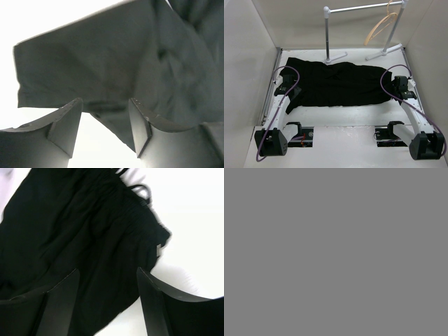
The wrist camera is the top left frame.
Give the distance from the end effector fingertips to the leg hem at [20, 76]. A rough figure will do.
I'd put it at 6 inches.
